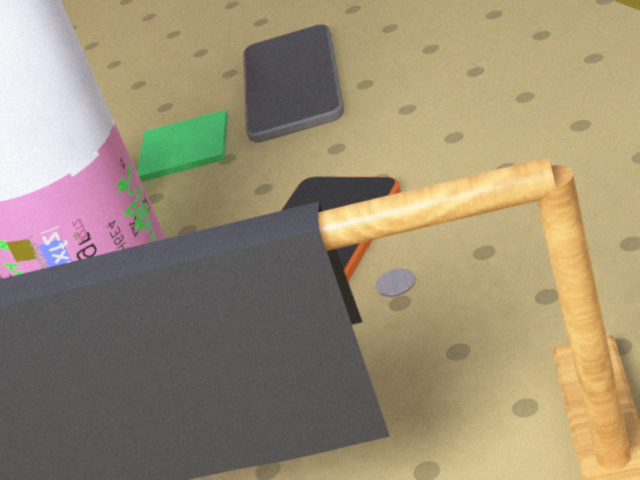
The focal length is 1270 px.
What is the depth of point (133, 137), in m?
0.94
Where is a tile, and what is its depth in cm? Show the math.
Location: (183, 145)
Opposite edges: (140, 156), (226, 134)
Size in pixels = √((226 - 140)² + (156 - 134)²) = 89 px
Real size ≈ 6.4 cm
Distance from the camera = focal length · real size / size in pixels = 1270 · 6.4 / 89 = 91.3 cm
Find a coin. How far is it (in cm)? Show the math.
Location: (395, 282)
Opposite edges: (376, 288), (414, 276)
Size in pixels = √((414 - 376)² + (288 - 276)²) = 40 px
Real size ≈ 2.2 cm
Distance from the camera = focal length · real size / size in pixels = 1270 · 2.2 / 40 = 69.8 cm
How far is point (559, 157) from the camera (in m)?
0.76
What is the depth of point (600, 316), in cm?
49.4
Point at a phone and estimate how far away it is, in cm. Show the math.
Location: (291, 84)
Opposite edges: (245, 96), (336, 69)
Size in pixels = √((336 - 245)² + (96 - 69)²) = 95 px
Real size ≈ 6.9 cm
Distance from the camera = focal length · real size / size in pixels = 1270 · 6.9 / 95 = 92.2 cm
